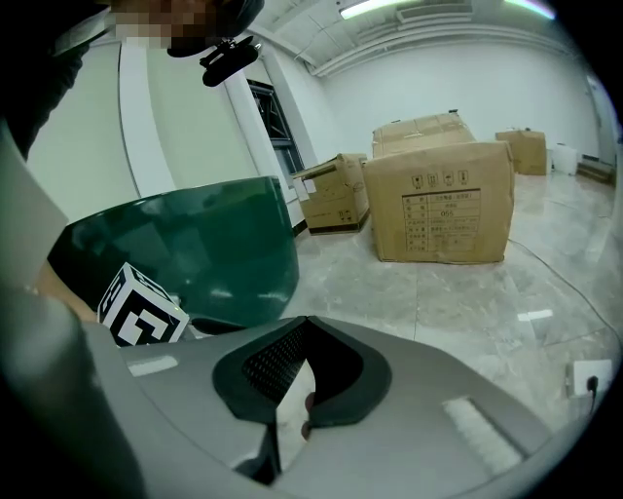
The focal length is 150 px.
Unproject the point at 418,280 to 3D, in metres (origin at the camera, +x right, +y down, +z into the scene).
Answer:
(0.398, 0.136, 0.474)

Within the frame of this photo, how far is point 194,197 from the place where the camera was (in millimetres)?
258

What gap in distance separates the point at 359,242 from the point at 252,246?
25.89 inches

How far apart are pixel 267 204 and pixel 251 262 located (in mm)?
202

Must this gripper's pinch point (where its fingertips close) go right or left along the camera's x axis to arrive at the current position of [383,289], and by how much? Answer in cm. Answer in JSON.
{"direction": "right", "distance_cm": 27.4}

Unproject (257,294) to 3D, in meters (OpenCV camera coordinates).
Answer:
(-0.176, 0.165, 0.447)

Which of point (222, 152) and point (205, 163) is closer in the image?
point (205, 163)

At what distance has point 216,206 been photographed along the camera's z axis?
31.1 cm

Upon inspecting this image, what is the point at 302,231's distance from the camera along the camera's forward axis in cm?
146.2

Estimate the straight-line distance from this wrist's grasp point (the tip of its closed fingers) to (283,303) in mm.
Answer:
523

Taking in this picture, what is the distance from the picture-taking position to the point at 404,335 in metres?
0.332

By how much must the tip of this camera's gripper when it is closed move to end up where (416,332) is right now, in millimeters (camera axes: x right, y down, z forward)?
(298, 195, 216)

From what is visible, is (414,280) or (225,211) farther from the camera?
(414,280)

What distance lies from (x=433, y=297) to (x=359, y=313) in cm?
25.5

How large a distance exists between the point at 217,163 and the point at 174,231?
3.423 ft

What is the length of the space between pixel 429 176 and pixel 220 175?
1.273 meters

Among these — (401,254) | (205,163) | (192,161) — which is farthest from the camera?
(205,163)

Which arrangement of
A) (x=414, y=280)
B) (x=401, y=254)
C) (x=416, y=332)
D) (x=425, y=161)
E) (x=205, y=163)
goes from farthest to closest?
(x=205, y=163) > (x=401, y=254) > (x=414, y=280) > (x=425, y=161) > (x=416, y=332)

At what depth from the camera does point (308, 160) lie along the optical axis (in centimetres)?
172.5

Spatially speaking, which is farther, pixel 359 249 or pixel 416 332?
pixel 359 249

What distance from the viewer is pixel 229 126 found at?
975 mm

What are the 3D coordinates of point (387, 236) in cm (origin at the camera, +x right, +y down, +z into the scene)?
(31.2, -3.2, 56.3)

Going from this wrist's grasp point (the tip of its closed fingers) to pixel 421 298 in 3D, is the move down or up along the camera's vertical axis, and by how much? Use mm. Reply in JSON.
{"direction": "down", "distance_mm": 128}

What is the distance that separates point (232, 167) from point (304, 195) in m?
0.652

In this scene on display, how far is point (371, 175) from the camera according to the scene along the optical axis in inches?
18.93

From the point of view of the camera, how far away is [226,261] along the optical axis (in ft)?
1.127

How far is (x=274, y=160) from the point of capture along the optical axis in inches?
45.75
